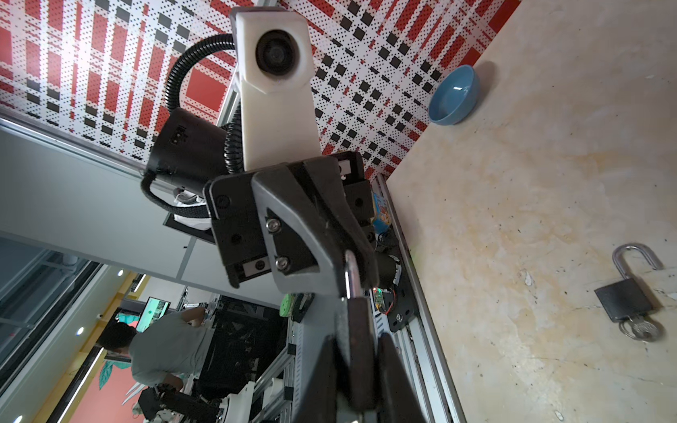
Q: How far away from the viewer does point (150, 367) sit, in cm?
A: 219
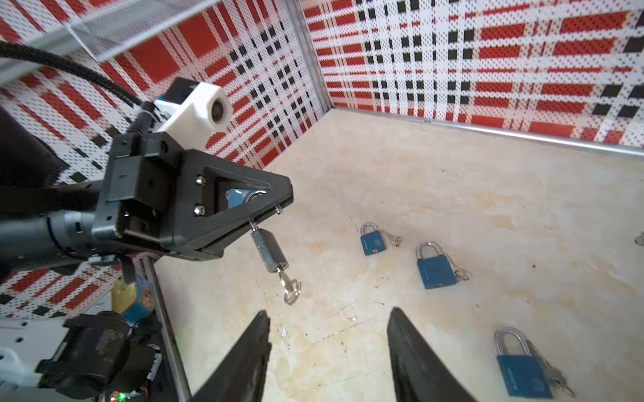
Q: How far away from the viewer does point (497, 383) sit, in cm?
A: 25
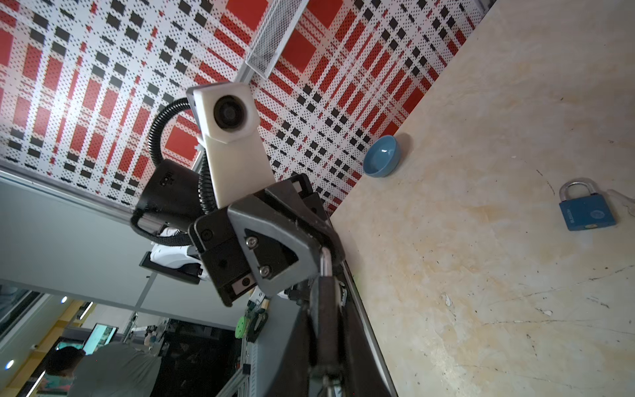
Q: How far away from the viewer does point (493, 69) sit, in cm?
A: 48
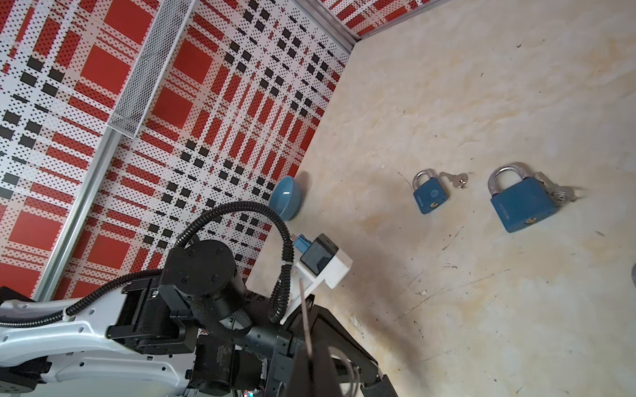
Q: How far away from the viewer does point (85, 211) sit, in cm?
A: 59
